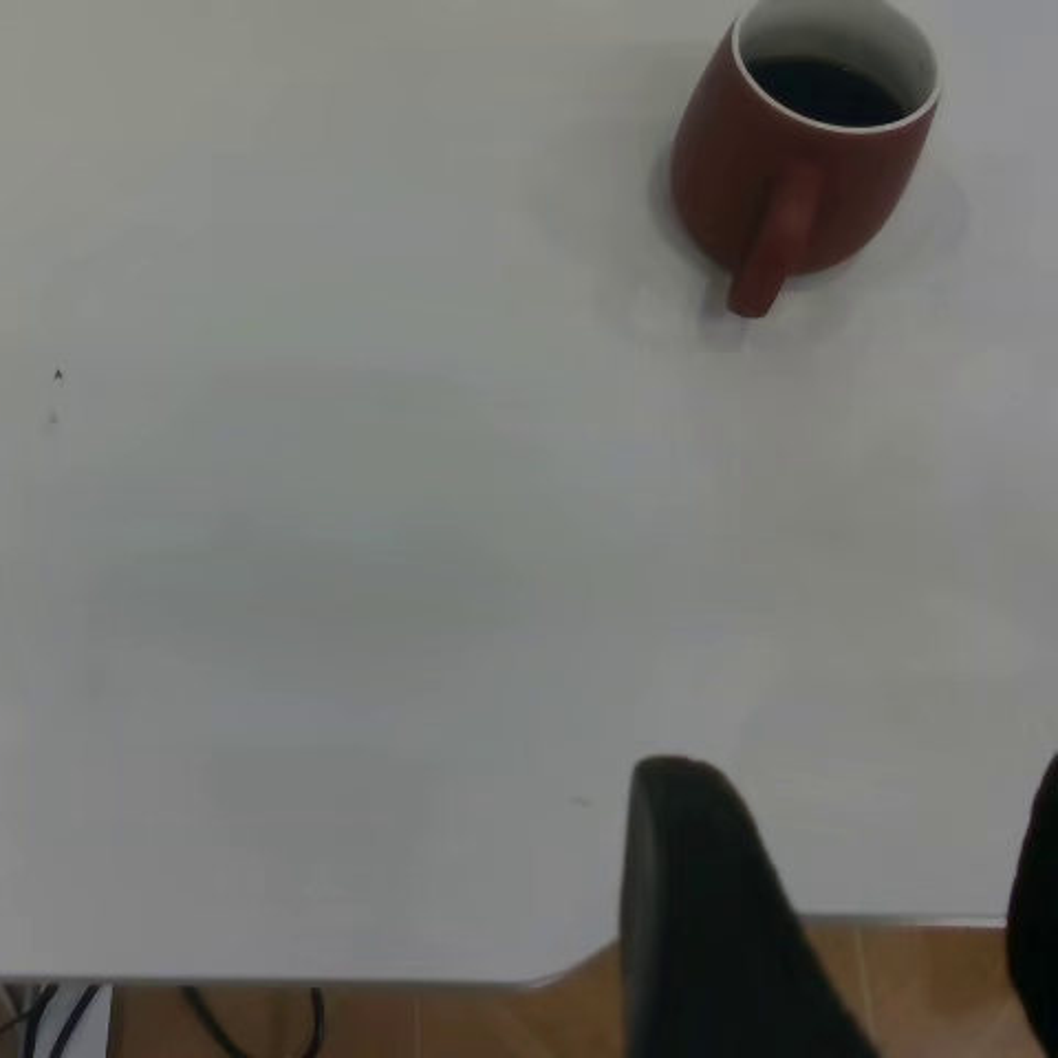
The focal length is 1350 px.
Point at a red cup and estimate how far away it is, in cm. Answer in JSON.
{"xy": [781, 192], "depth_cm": 50.9}
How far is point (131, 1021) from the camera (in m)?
1.30
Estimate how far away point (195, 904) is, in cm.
45.9
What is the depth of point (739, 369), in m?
0.55
